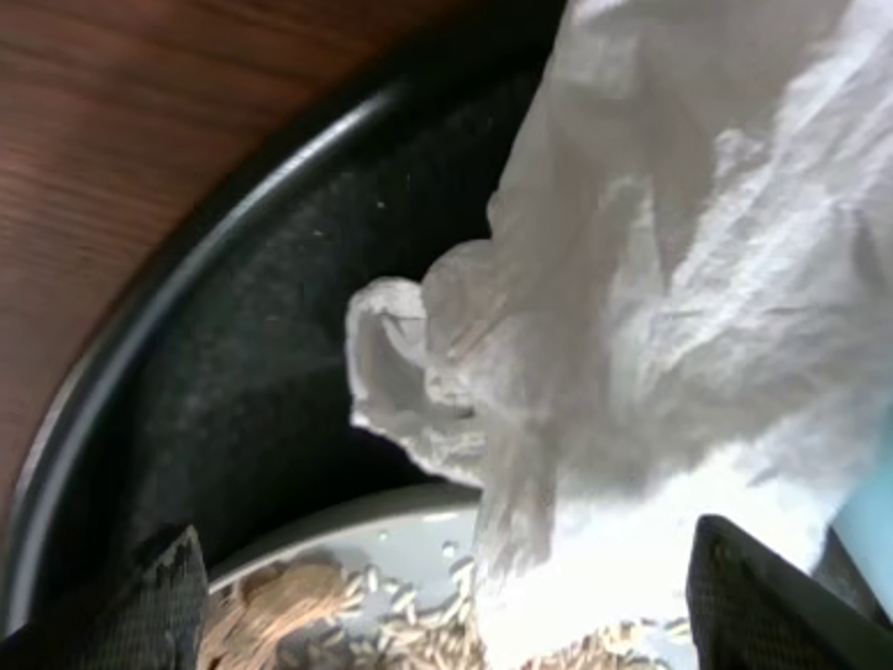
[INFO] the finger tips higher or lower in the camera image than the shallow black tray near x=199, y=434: lower
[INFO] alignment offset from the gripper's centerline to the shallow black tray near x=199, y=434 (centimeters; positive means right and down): -5.2, +2.1
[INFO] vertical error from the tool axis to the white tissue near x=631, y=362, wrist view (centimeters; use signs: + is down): -2.0
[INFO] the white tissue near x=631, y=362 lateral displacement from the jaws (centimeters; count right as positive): +2.5
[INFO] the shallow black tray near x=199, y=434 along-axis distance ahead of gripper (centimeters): 5.4
